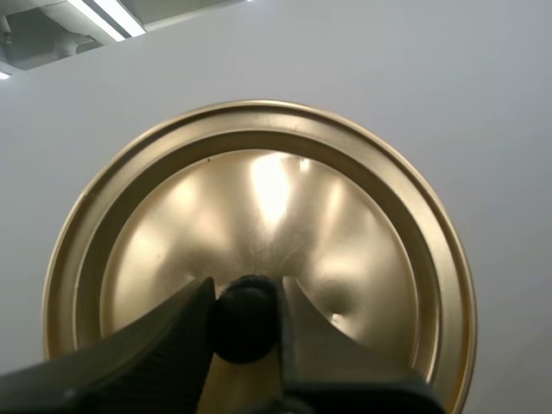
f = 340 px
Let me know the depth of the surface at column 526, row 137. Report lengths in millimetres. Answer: About 359 mm.
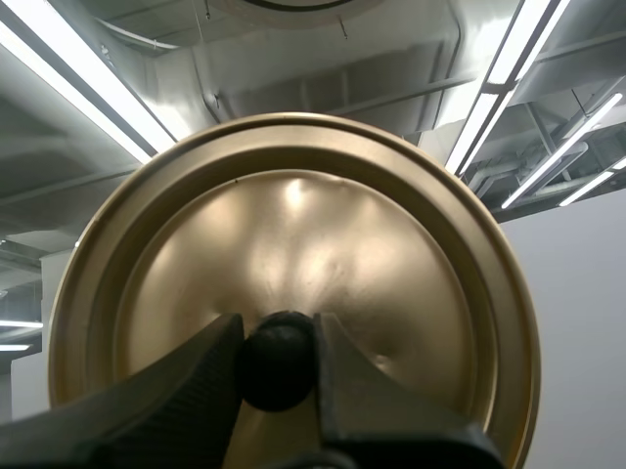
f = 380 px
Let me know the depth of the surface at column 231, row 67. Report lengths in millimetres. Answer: About 1806 mm.
